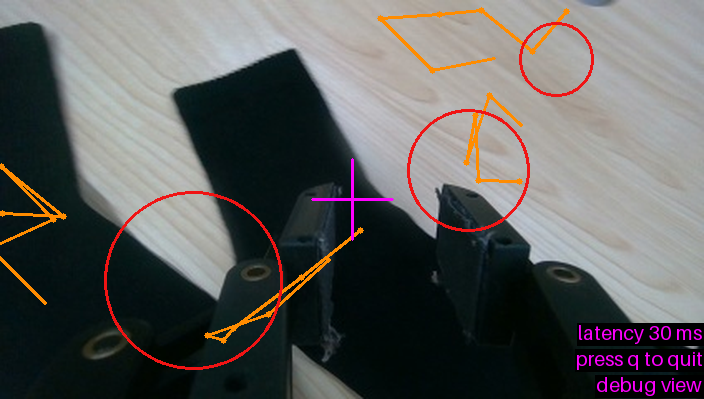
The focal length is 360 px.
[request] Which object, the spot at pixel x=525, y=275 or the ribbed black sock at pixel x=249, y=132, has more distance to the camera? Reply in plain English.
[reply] The ribbed black sock at pixel x=249, y=132 sits farther back.
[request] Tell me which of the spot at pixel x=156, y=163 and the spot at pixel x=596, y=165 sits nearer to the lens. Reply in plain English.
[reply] Closer: the spot at pixel x=156, y=163
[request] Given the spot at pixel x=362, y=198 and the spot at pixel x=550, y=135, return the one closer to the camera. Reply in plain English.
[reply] It looks like the spot at pixel x=362, y=198 is nearer.
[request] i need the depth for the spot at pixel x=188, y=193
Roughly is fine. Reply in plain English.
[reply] Roughly 18 cm from the viewpoint.
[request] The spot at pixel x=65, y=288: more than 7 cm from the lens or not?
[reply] Yes.
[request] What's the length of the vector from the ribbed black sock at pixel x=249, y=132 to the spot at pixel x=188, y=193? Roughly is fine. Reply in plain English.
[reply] Roughly 4 cm in a straight line.
